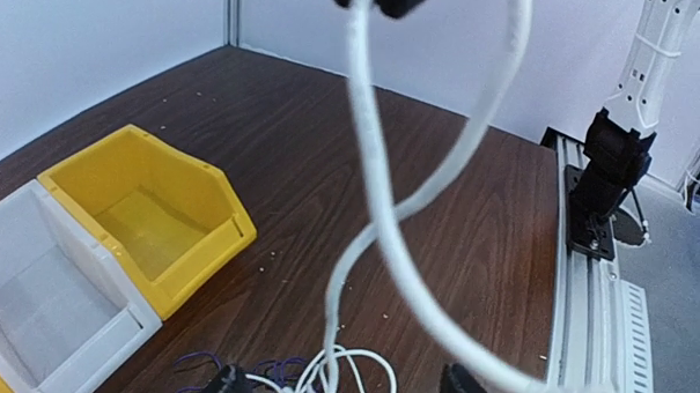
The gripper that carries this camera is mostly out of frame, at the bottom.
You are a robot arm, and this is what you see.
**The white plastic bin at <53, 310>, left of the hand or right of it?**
Left, no doubt.

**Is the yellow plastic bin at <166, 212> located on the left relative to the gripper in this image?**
Yep.

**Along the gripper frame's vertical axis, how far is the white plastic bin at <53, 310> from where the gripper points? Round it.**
You'd move 13 centimetres down.

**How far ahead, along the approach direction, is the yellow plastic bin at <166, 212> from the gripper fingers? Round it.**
About 27 centimetres along the axis.

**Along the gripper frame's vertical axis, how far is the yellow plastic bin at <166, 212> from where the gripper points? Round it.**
The gripper should go 10 centimetres down.

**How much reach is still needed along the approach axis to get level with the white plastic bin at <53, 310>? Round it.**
Still 13 centimetres.

